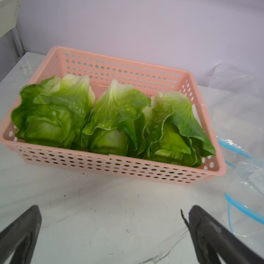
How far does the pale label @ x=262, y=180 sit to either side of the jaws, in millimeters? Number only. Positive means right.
308
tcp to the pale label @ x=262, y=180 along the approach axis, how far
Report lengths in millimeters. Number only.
172
